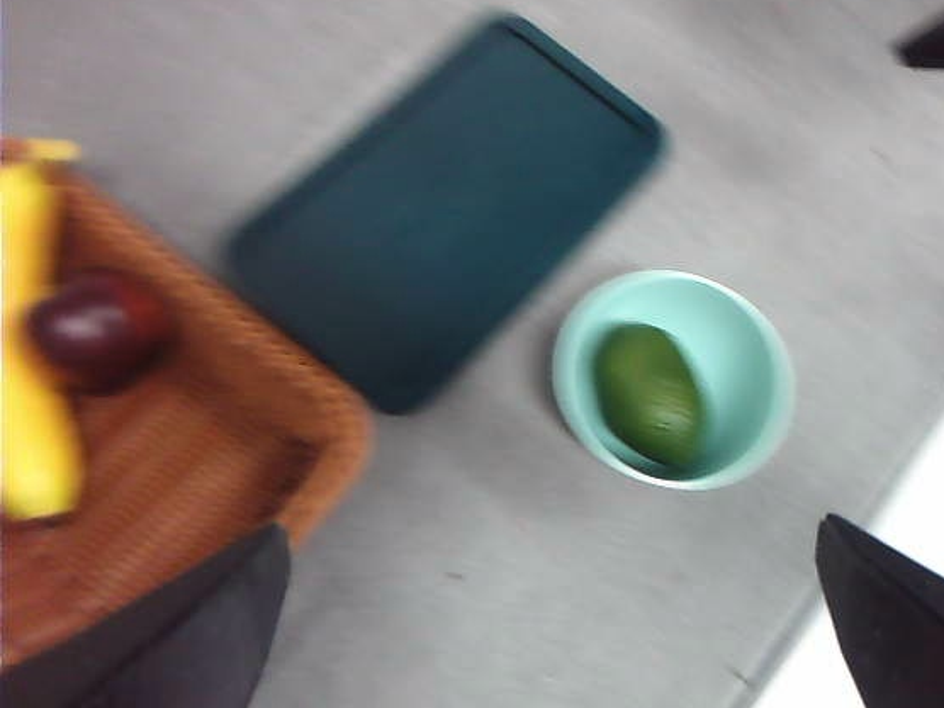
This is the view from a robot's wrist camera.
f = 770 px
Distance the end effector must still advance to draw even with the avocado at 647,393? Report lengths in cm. 27.5
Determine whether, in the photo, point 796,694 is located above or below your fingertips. below
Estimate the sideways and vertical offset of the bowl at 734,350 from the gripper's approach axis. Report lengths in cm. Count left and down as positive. [-10.1, +8.1]
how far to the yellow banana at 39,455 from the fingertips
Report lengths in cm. 38.0
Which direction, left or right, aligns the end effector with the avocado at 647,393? right
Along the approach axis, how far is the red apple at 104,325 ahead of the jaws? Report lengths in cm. 26.9
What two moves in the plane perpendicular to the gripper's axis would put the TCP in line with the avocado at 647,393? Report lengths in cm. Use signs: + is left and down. [-4.8, +9.2]
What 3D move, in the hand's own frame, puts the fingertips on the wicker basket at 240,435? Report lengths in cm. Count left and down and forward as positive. [+17.8, +12.3, +28.7]
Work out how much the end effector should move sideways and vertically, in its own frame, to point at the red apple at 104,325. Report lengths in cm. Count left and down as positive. [+23.0, +5.2]
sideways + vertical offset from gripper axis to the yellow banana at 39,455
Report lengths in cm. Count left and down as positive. [+26.4, +11.5]
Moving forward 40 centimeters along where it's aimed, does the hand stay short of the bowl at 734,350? no
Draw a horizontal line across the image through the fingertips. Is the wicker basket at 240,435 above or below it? above
